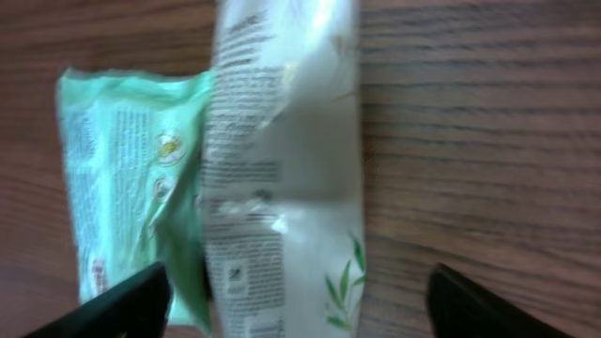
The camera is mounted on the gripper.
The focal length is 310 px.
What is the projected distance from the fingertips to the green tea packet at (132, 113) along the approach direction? Looks like 0.047 m.
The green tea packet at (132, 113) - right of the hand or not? No
